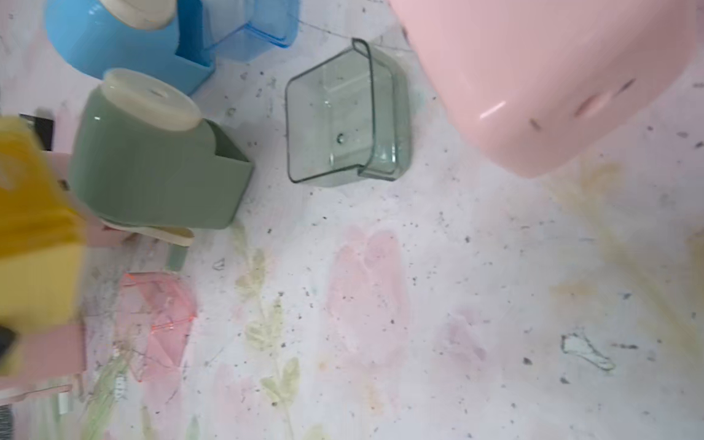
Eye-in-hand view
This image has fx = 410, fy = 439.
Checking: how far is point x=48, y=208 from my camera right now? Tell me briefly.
Depth: 5.4 inches.
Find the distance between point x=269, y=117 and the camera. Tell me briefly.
The camera is 10.6 inches from point x=269, y=117.
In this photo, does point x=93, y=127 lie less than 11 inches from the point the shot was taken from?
Yes.
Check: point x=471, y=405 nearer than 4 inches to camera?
No.
